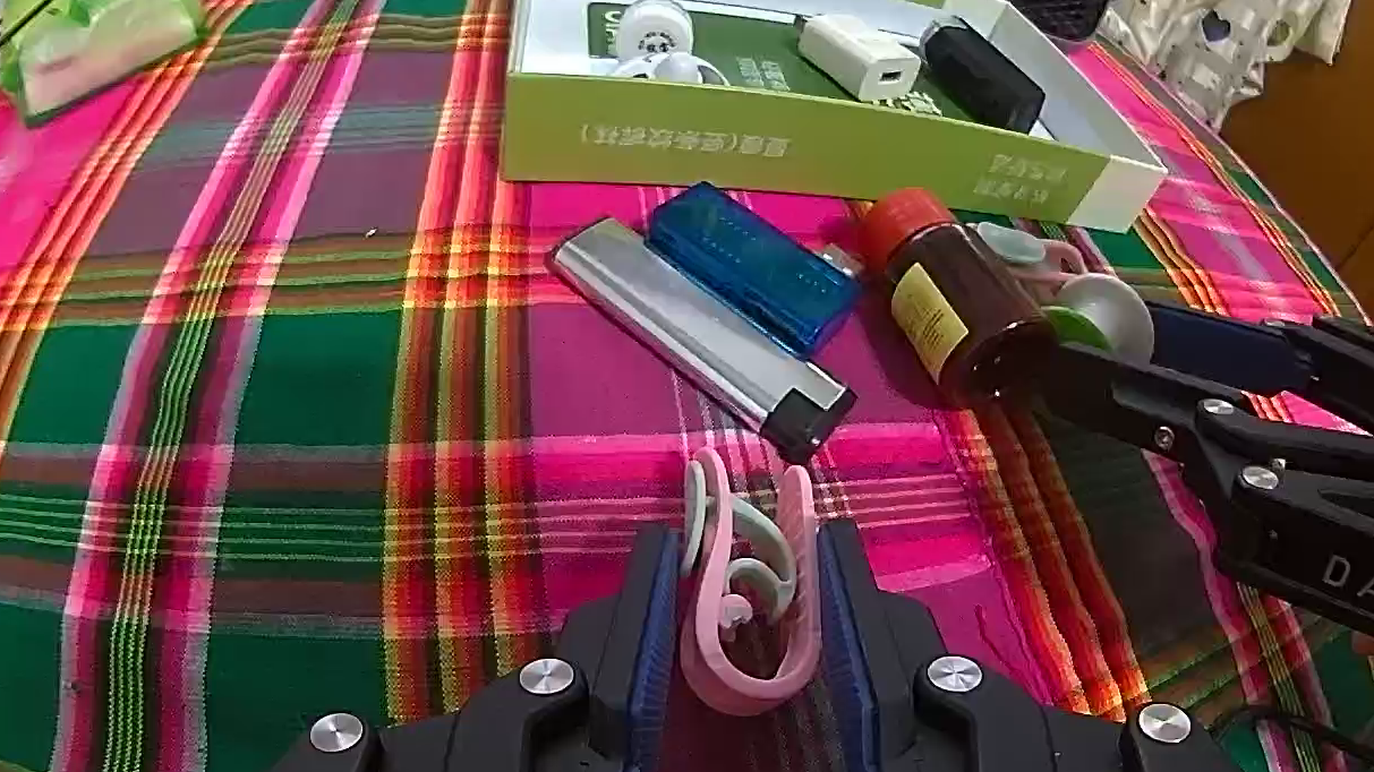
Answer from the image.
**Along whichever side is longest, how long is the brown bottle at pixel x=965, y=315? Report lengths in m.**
Probably 0.058 metres.

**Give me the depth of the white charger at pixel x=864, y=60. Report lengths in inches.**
Close to 9.8 inches.

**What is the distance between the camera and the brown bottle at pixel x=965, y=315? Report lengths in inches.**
About 6.0 inches from the camera.

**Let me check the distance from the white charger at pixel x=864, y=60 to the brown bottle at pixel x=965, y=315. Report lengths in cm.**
14.2 centimetres or so.

